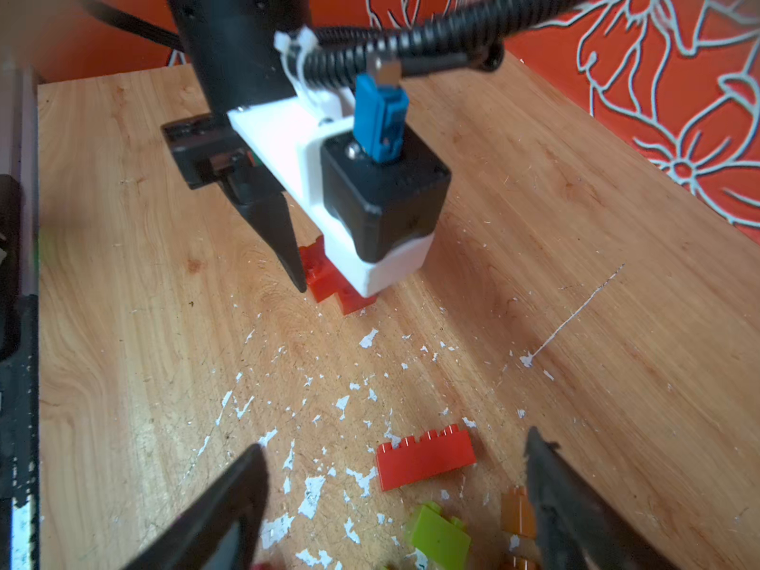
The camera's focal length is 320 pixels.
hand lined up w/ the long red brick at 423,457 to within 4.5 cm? Nope
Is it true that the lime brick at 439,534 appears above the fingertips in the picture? Nope.
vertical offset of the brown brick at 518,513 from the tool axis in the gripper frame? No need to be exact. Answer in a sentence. Move 13 cm down.
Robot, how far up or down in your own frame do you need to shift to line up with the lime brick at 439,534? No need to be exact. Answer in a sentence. Shift 12 cm down to line up.
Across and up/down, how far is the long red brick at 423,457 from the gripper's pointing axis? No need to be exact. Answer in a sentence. You'd move 2 cm right and 10 cm down.
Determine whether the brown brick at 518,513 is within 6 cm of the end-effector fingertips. Nope
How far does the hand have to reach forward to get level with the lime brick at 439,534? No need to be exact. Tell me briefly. About 4 cm along the axis.
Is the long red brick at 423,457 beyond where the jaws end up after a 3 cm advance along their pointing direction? Yep
